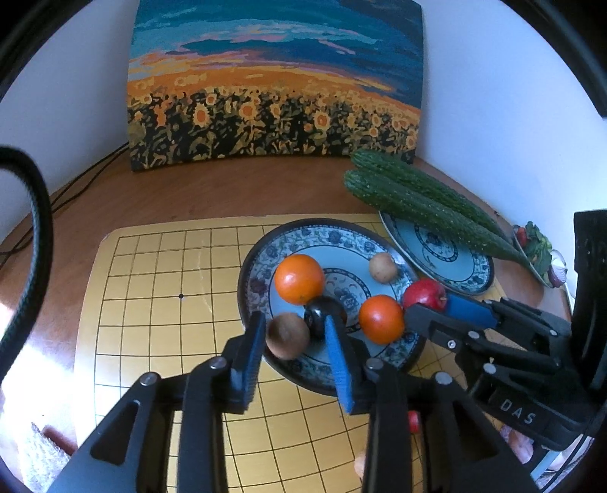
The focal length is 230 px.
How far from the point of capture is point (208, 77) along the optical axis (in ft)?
0.705

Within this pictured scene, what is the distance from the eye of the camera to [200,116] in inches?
9.50

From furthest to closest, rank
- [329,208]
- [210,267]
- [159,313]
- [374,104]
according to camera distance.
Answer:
[374,104]
[329,208]
[210,267]
[159,313]

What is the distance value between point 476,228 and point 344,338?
0.735ft

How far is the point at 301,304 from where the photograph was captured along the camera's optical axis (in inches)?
5.85

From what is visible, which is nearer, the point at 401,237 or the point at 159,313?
the point at 159,313

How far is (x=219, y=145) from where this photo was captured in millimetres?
273

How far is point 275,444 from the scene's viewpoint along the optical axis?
0.103 m

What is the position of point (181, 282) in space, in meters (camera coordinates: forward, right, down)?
(0.161, -0.084, 0.018)

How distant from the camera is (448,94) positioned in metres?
0.313

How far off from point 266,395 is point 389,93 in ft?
1.467

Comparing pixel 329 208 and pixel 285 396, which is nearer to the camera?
pixel 285 396

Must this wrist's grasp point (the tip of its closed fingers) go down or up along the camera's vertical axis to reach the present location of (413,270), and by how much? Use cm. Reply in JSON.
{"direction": "up", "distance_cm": 2.4}

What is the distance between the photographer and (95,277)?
0.145 metres

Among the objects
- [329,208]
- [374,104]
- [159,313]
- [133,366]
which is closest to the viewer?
[133,366]

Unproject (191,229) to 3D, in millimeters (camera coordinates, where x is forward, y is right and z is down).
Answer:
(195, -92, -26)

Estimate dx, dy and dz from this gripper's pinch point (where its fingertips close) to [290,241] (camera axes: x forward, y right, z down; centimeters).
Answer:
(6.2, -0.2, -4.9)

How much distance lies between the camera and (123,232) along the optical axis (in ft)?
0.588

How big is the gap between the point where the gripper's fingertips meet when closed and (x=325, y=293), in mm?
49

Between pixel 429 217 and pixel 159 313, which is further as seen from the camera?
pixel 429 217

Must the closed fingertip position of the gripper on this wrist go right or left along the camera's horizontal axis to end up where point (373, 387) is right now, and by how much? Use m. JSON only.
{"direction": "right", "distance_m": 0.028}

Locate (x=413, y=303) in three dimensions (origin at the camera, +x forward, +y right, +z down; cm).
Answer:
(13.2, 7.7, 2.9)

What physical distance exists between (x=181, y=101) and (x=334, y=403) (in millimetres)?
350

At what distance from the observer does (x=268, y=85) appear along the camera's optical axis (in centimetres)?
24.7

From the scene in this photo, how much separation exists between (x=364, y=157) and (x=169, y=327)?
0.254m

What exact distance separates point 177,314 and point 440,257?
10.22 inches

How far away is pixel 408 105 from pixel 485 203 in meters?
0.292
